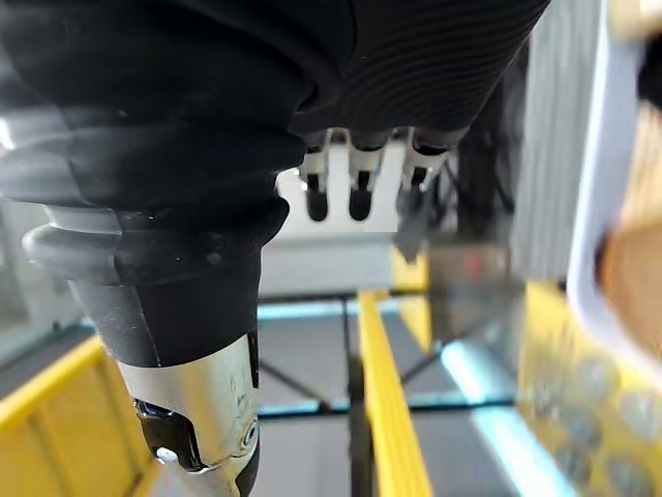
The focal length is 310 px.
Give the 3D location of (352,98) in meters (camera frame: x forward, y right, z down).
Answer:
(0.073, 0.007, -0.037)

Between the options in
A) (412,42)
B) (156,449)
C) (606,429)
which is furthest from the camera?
(606,429)

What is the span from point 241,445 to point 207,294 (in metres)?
0.049

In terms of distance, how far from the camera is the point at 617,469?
1.957 ft

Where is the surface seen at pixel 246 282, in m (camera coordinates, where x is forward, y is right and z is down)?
(0.065, -0.016, 0.005)

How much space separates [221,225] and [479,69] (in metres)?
0.066

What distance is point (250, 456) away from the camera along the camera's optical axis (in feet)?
0.287

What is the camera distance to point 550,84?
1.031 meters

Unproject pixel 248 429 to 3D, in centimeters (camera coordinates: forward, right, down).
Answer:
(8.5, -2.0, 4.6)

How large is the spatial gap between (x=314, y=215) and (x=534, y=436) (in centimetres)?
105.2

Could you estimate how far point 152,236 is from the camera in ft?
0.166

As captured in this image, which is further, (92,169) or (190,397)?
(190,397)

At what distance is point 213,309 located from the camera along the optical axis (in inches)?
2.42

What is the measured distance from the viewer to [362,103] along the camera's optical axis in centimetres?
7.4

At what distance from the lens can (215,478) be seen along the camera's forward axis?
0.081m

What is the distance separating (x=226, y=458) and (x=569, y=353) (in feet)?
2.909

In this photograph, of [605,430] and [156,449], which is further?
[605,430]

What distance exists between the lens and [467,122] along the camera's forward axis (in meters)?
0.093

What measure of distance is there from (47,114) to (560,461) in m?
1.087

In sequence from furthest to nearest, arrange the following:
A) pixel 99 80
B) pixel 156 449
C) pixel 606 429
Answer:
pixel 606 429 → pixel 156 449 → pixel 99 80

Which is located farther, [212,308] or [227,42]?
[212,308]

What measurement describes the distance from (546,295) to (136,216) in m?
0.995

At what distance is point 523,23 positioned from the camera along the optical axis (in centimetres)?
6.2
